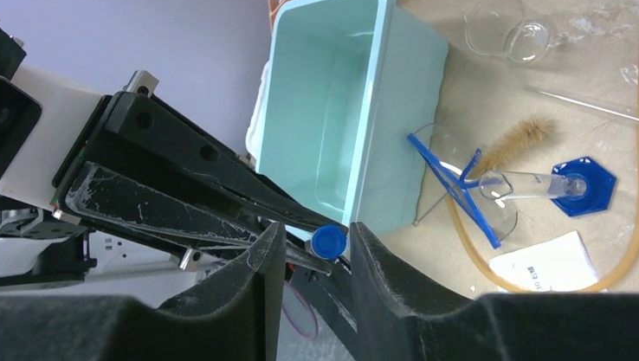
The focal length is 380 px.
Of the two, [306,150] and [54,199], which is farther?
[306,150]

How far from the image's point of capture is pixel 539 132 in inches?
14.31

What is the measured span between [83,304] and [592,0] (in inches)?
17.90

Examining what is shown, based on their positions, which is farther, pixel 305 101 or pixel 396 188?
pixel 305 101

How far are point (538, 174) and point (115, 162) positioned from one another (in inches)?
14.91

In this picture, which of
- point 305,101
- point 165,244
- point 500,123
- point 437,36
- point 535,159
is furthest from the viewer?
point 305,101

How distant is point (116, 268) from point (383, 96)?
430mm

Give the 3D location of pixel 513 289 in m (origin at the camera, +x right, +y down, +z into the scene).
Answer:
(0.205, 0.116, 0.392)

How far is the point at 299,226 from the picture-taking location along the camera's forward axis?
0.19 m

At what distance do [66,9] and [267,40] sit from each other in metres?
0.37

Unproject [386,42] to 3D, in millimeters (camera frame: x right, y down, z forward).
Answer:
(65, -133, 365)

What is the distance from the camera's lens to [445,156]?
468 mm

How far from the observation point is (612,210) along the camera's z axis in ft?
1.08

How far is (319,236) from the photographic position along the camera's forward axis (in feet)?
0.48

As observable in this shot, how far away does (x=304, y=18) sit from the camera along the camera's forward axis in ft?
1.67

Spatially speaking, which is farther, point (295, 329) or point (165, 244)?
point (295, 329)

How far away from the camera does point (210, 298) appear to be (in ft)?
0.24

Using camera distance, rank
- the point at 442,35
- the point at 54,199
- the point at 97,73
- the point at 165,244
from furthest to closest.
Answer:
the point at 97,73 → the point at 442,35 → the point at 165,244 → the point at 54,199

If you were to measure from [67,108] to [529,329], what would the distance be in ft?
0.63

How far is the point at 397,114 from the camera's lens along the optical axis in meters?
0.41

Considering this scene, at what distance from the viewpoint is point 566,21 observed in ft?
1.20

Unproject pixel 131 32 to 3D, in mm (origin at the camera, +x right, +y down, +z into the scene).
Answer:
(-342, -269, 684)

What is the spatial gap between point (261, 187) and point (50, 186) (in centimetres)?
9.4
